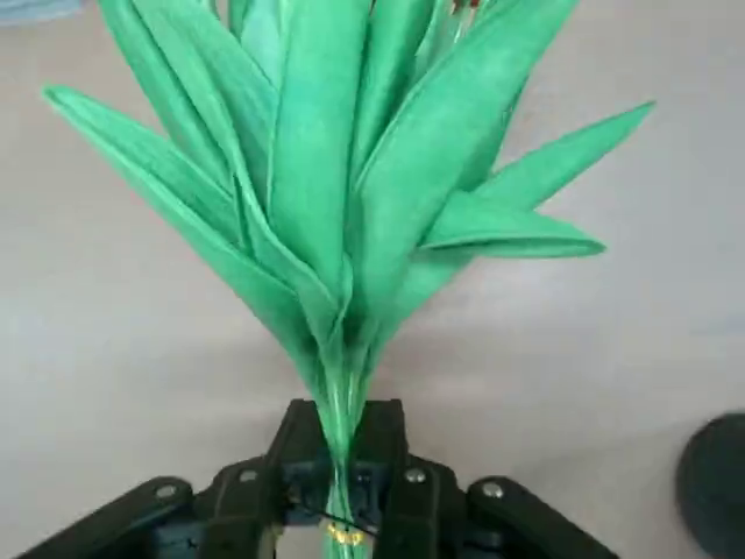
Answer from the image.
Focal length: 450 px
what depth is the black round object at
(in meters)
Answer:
About 0.240m from the camera.
